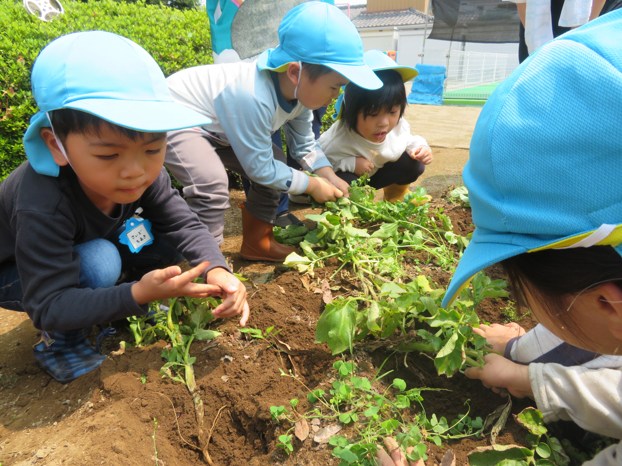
Depth of the white fabric sleeve at [252, 138] from the viewer in mm?
Answer: Relative to the camera, the white fabric sleeve at [252, 138] sits at a depth of 1145 millimeters.
Guess how far the black trousers at [391, 173] is from the lens. (in mm)
Answer: The black trousers at [391, 173] appears at a camera distance of 1521 millimeters.
What's the length of the vector from the black trousers at [391, 173] to the white fabric sleeve at [252, 138] in mm?
Answer: The vector from the black trousers at [391, 173] to the white fabric sleeve at [252, 138] has a length of 520 millimeters.
Give the 3D distance separating the orange rubber boot at [261, 240] and the blue sun hat at [100, 89]. (in mm)
Answer: The segment joining the orange rubber boot at [261, 240] and the blue sun hat at [100, 89] has a length of 552 millimeters.
Depth to the point at [104, 211], please. (in mm)
Answer: The distance between the lens and the point at [104, 211] is 922 millimeters.
What's the depth to the blue sun hat at [100, 89] in mm?
Answer: The estimated depth of the blue sun hat at [100, 89] from the camera is 760 millimeters.
the point at [135, 137] vs the point at [248, 133], which is further away
Answer: For the point at [135, 137] versus the point at [248, 133], the deeper object is the point at [248, 133].
Checking: how far is the orange rubber boot at [261, 240] from my camera right now in mm?
Answer: From the lens, the orange rubber boot at [261, 240] is about 1228 millimeters away.
